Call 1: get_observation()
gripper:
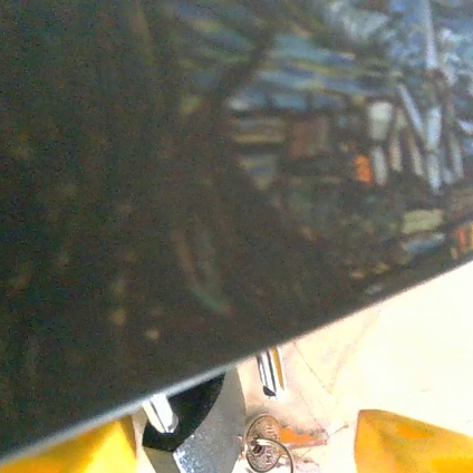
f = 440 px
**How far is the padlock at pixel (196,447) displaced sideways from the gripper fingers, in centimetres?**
Left by 0.9 centimeters

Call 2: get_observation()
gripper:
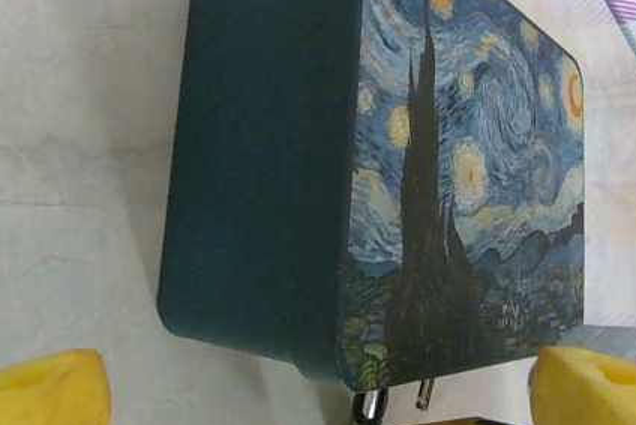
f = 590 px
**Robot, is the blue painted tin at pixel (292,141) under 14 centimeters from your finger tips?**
Yes

